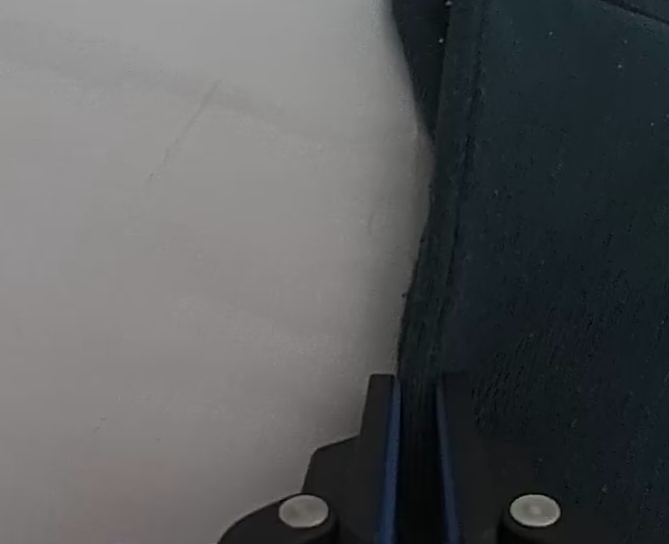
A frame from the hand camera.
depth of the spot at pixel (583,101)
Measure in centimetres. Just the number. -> 18.3
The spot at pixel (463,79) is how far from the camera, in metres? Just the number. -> 0.174
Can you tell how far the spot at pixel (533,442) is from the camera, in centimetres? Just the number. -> 12.3
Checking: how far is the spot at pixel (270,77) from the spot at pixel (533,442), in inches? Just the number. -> 4.9
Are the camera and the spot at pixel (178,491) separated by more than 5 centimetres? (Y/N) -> Y
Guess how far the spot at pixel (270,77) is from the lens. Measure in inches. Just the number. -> 7.0
